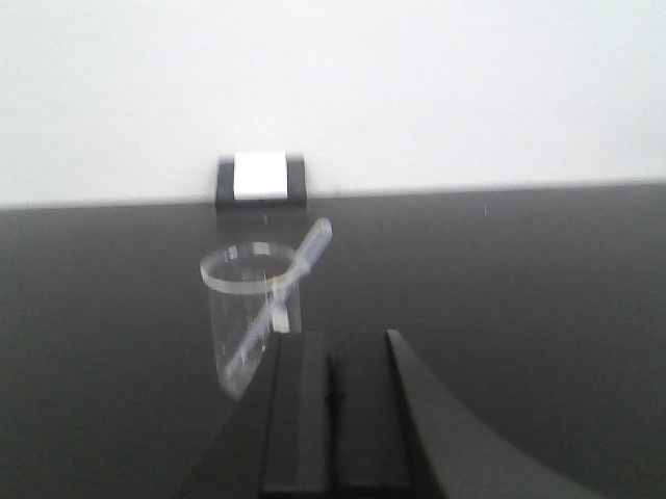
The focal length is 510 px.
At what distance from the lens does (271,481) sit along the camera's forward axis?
71 millimetres

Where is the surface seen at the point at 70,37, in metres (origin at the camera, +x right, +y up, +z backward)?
(-0.413, 0.309, -0.807)

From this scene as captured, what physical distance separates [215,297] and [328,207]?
0.498m

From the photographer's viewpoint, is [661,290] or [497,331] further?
[661,290]

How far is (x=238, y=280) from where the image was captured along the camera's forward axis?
0.427m

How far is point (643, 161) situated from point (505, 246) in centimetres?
45.1

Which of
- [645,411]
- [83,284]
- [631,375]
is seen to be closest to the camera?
[645,411]

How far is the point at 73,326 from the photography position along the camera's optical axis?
1.686 ft

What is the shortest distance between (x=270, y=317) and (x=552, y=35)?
0.734m

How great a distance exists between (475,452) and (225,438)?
3.8 cm

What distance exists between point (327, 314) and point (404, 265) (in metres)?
0.148

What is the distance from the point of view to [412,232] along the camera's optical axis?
729mm

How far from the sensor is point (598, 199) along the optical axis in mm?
838

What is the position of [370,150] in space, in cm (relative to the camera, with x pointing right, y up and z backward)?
(6.5, 14.9, -90.3)

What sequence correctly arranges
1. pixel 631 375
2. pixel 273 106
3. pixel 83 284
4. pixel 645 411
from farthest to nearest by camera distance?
pixel 273 106
pixel 83 284
pixel 631 375
pixel 645 411

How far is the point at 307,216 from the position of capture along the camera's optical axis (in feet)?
2.673

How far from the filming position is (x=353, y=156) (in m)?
0.906

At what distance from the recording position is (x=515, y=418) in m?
0.369

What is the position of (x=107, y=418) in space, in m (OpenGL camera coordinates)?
(-0.169, -0.137, -0.385)

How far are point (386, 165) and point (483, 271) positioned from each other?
36.5 cm

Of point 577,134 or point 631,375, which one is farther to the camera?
point 577,134

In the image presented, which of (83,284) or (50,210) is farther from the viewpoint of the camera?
(50,210)

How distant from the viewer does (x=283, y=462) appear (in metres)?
0.075
